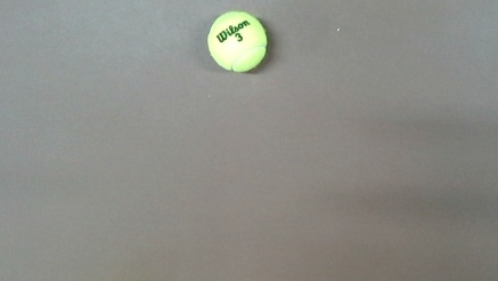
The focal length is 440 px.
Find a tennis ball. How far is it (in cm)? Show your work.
Pixel: (237, 35)
Opposite edges: (237, 11), (237, 71)
Span in pixels = 71 - 11 = 60 px
Real span ≈ 6.5 cm
Depth = focal length · real span / span in pixels = 440 · 6.5 / 60 = 47.7 cm
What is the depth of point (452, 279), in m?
0.630
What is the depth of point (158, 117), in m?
0.579
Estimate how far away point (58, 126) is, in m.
0.585
